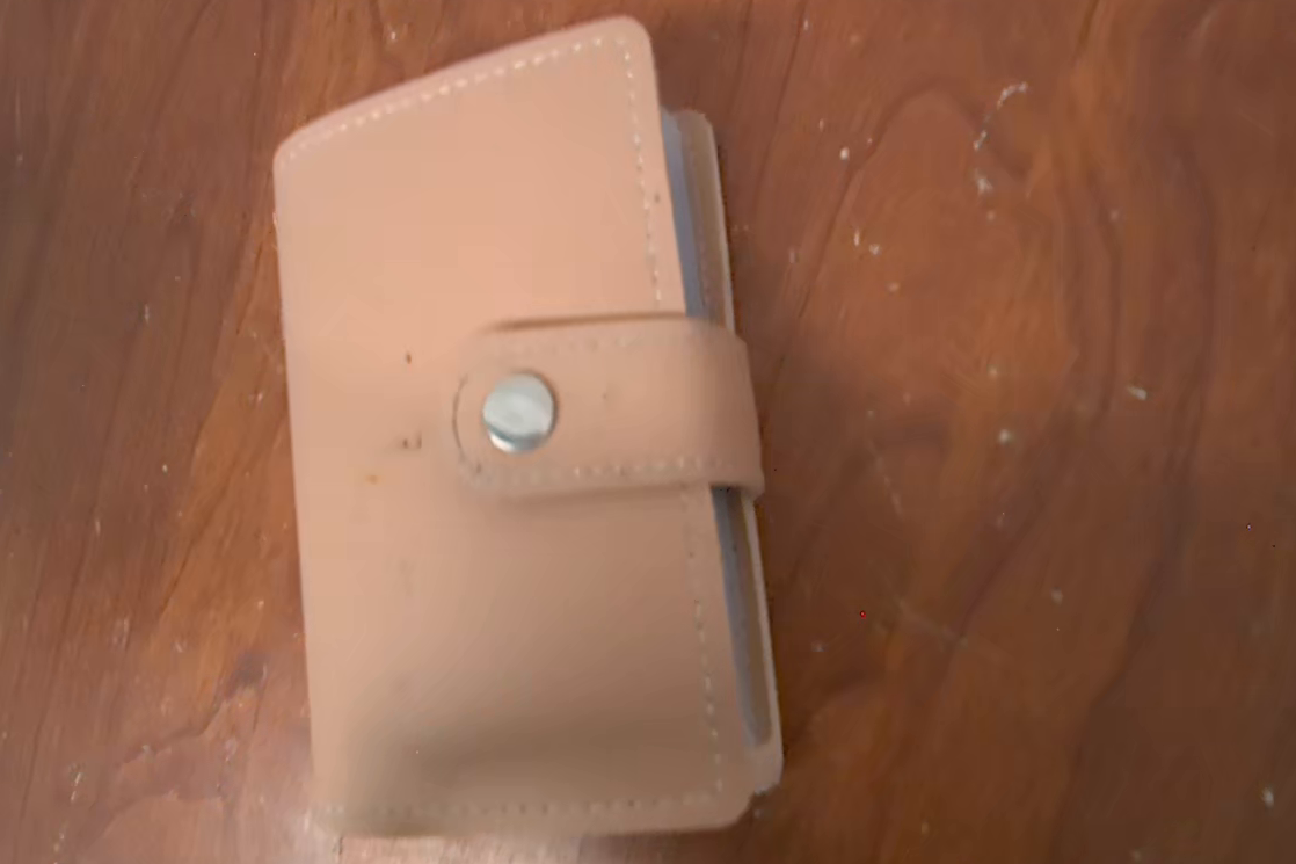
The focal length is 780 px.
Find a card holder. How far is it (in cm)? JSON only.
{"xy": [525, 433], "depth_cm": 10.3}
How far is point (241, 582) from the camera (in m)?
0.159
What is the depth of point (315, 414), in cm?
12.2
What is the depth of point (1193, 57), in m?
0.109
